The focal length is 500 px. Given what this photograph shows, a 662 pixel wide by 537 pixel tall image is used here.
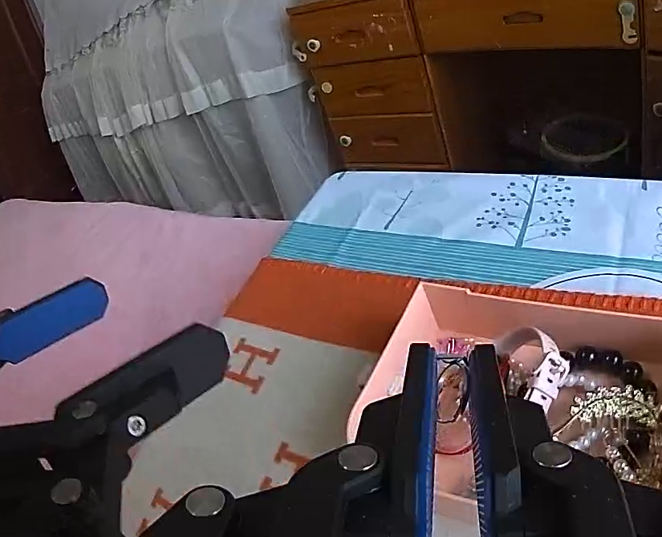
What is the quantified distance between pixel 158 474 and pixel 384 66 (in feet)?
3.396

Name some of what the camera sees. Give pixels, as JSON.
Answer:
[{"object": "pale watch strap", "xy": [539, 357]}]

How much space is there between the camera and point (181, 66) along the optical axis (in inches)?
51.96

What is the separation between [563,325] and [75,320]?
0.262 meters

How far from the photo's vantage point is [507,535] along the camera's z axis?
62 millimetres

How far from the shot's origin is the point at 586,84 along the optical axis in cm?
114.8

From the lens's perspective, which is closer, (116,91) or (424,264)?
(424,264)

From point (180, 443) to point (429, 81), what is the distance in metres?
0.990

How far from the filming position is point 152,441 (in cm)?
37.4

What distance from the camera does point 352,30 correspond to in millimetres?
1083

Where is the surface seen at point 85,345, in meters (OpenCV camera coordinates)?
(-0.412, 0.128, 0.735)

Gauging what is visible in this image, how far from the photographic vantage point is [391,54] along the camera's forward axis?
1.082m

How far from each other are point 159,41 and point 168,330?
106.1 centimetres

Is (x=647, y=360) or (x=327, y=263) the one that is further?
(x=327, y=263)

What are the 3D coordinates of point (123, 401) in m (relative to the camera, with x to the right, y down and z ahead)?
(-0.052, 0.032, 0.110)

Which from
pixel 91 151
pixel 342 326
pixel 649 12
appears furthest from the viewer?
pixel 91 151

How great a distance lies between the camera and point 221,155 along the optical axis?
4.908 ft

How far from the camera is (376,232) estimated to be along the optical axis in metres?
0.455
